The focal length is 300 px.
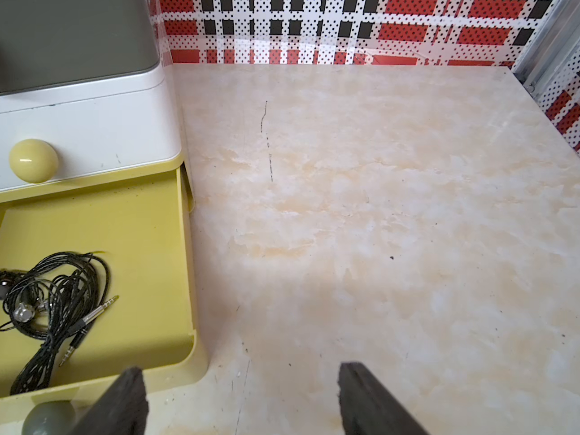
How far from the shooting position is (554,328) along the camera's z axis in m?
0.276

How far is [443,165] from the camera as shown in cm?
37.7

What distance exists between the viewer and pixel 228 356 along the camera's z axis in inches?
9.06

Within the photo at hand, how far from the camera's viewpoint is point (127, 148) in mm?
216

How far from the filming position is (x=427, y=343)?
0.841 ft

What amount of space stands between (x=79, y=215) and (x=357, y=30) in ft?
1.557

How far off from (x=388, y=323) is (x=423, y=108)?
0.296m

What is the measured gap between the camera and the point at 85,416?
0.066 metres

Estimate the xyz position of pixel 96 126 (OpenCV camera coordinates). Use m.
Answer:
(-0.138, -0.061, 0.195)

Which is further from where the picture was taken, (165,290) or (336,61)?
(336,61)

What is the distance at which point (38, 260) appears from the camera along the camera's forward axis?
0.812 feet

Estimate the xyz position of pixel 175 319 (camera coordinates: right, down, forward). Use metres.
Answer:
(-0.095, 0.078, 0.237)

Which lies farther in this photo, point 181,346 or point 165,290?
point 165,290

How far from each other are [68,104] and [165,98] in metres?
0.064

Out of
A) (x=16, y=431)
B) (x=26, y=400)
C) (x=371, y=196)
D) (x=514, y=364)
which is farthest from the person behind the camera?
(x=371, y=196)

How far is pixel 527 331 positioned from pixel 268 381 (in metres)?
0.208

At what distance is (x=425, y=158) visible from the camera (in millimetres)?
382

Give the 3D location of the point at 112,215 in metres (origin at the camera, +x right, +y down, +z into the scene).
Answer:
(-0.181, -0.002, 0.282)

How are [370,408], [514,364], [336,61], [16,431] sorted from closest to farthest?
[370,408] < [16,431] < [514,364] < [336,61]

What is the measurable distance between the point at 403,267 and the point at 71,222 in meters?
0.323

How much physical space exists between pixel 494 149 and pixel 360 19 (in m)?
0.264

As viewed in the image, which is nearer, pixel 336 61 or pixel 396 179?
pixel 396 179

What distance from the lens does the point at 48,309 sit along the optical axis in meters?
0.220
